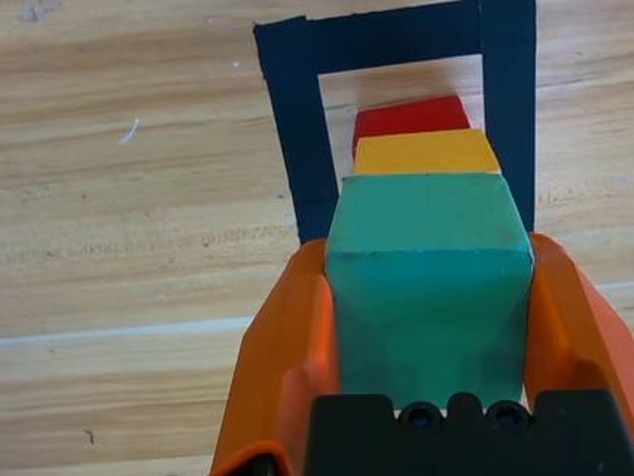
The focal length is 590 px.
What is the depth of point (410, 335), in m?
0.122
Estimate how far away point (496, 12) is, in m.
0.211
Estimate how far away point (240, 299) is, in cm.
27.2
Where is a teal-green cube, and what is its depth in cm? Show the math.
Location: (427, 250)
Edges: (332, 290), (529, 290)
Size in the image = 529 - 332 = 197 px
Actual size ≈ 3.9 cm
Distance from the camera = focal length * actual size / size in the image = 590 * 3.9 / 197 = 11.7 cm
